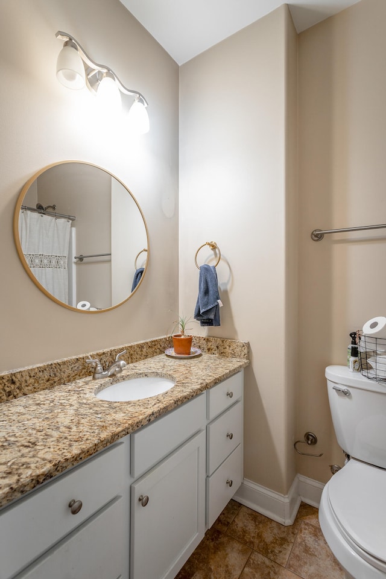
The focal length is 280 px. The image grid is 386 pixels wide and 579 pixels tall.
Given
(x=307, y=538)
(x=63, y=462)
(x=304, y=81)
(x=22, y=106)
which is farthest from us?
(x=304, y=81)

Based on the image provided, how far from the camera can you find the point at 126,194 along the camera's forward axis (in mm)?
1482

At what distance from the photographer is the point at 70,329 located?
1.22 m

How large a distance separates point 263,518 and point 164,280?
1.42m

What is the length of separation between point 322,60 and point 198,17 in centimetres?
73

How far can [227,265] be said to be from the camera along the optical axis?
1660 millimetres

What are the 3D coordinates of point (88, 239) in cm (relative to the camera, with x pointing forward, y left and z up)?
(129, 48, 23)

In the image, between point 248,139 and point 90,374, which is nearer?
point 90,374

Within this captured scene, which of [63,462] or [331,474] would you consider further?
[331,474]

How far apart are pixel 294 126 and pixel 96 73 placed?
110 cm

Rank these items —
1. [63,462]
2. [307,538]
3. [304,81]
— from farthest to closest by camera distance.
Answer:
1. [304,81]
2. [307,538]
3. [63,462]

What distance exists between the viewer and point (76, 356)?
1237 millimetres

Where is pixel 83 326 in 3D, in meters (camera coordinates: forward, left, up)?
(1.27, 0.50, -0.17)

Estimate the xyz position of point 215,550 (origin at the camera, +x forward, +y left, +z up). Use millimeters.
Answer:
(1294, -105, -1206)

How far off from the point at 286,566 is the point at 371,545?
62cm

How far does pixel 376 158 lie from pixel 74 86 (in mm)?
1467

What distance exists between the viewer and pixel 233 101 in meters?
1.65

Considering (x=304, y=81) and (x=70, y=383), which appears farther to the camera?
(x=304, y=81)

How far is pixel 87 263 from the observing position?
128cm

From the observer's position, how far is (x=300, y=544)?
1.33 m

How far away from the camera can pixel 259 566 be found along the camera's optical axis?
1.22 metres

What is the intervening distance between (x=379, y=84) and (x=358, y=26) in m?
0.35

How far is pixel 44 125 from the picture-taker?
1.12m
